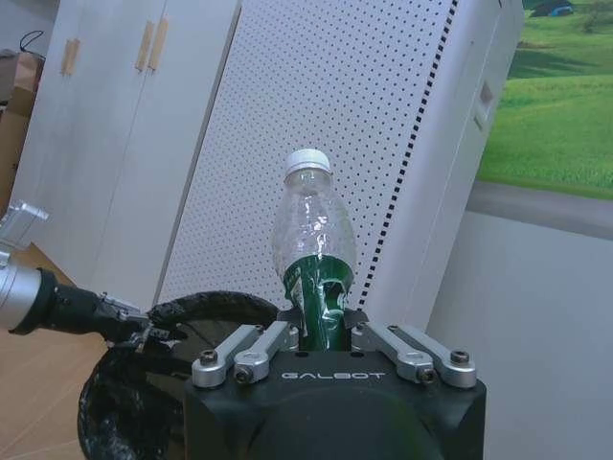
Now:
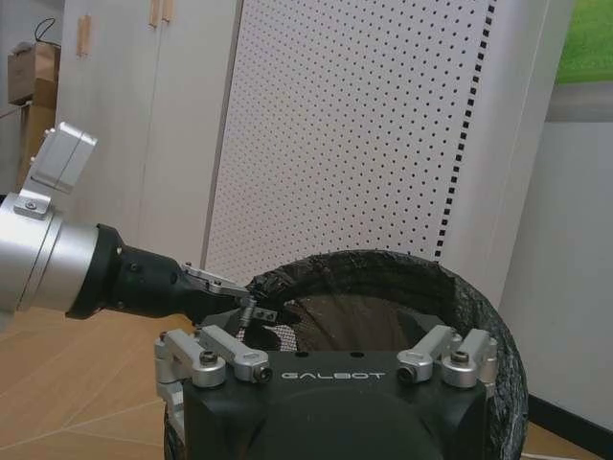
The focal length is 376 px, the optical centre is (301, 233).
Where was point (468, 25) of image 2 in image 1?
[393, 152]
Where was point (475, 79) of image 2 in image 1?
[394, 195]
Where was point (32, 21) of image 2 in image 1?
[18, 28]
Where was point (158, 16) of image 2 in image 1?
[145, 62]
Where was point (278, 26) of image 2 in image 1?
[247, 106]
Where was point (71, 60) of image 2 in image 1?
[53, 76]
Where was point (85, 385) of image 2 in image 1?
[21, 415]
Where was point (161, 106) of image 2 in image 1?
[135, 145]
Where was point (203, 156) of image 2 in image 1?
[168, 201]
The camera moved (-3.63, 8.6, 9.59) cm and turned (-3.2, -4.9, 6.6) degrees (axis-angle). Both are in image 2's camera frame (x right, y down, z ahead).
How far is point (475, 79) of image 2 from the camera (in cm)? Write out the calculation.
In image 1: (394, 195)
Lens distortion: small
Corrected for the turn = (394, 195) rotated by (3.2, 4.9, -6.6) degrees = (423, 160)
Parallax in y = 160 - 79 = 81 px
Pixels from centre = 160 - 233 = -73 px
Depth = (focal length * move down - pixels from centre * move ahead) / parallax = (376 * 8.6 - (-73) * 9.59) / 81 = (3233.6 - (-700.07)) / 81 = 3933.67 / 81 = 48.6 cm
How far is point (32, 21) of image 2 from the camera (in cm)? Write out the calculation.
In image 1: (18, 28)
Lens distortion: small
Corrected for the turn = (18, 28) rotated by (3.2, 4.9, -6.6) degrees = (37, 45)
Parallax in y = 45 - 21 = 24 px
Pixels from centre = 45 - 233 = -188 px
Depth = (focal length * move down - pixels from centre * move ahead) / parallax = (376 * 8.6 - (-188) * 9.59) / 24 = (3233.6 - (-1802.92)) / 24 = 5036.52 / 24 = 209.9 cm
